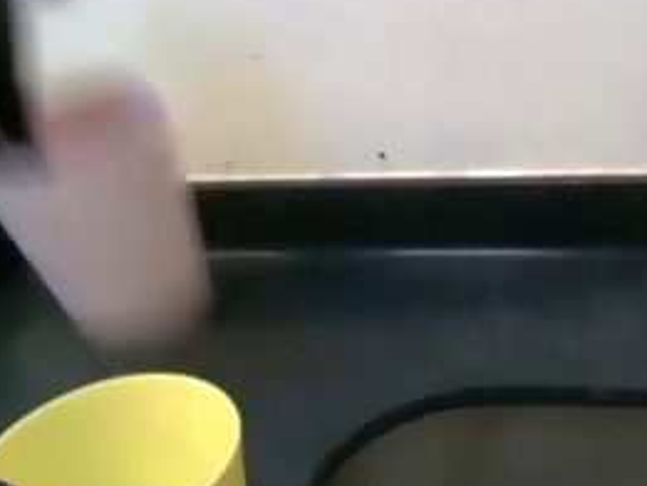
Are the camera and the point at x=177, y=333 less than 30 cm apart? Return a boolean. Answer: false
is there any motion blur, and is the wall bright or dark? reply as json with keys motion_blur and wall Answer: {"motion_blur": true, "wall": "bright"}
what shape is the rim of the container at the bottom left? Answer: it's rounded, showing up as an oval from this angle.
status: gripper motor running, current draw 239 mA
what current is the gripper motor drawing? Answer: 239 mA
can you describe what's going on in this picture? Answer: a dark countertop runs along a pale wall, with a yellow cup-like container at the lower left and a dark-rimmed opening or panel at the lower right. a blurry pinkish object is at the left, above the container.
Looking at this photo, what's the depth of the point at x=115, y=229? Answer: around 34.6 cm
